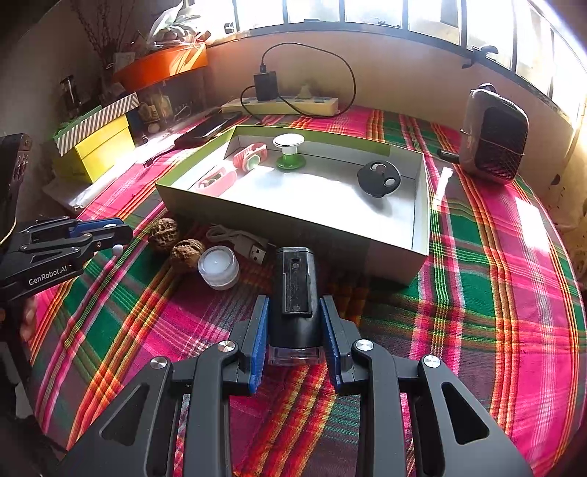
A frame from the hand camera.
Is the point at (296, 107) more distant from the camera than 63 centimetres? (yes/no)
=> no
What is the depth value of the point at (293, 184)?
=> 22.5 centimetres
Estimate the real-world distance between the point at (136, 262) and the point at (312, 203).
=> 17.4 centimetres
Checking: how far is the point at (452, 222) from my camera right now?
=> 18.1 centimetres
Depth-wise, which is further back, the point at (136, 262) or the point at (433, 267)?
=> the point at (136, 262)
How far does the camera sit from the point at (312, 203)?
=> 20.4 centimetres
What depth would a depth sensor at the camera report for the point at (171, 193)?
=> 18.6 centimetres
